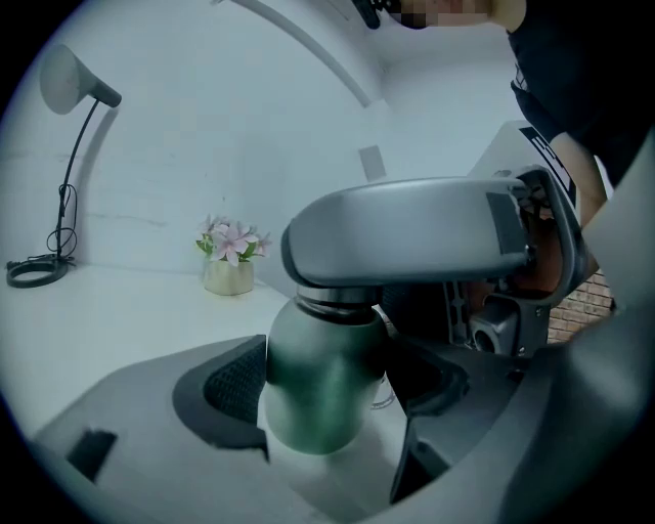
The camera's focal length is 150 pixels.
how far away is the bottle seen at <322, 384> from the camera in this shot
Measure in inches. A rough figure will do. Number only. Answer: 2
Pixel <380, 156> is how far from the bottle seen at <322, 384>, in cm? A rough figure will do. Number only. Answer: 117
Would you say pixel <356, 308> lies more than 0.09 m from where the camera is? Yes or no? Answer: no
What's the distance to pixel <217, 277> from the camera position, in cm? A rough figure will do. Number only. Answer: 31
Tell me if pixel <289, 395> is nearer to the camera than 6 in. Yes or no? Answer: yes
